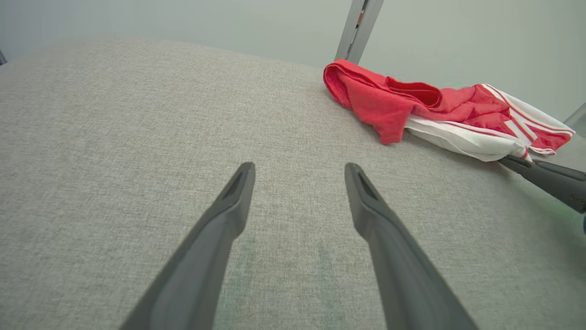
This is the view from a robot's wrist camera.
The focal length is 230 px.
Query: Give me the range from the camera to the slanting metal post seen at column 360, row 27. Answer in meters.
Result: 0.60 m
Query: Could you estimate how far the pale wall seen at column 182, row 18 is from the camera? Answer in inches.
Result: 22 in
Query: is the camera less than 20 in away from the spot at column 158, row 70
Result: yes
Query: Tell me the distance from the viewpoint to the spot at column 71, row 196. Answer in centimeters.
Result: 14 cm
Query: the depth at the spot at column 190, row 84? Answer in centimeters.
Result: 24 cm
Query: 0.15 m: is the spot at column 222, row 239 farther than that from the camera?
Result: no
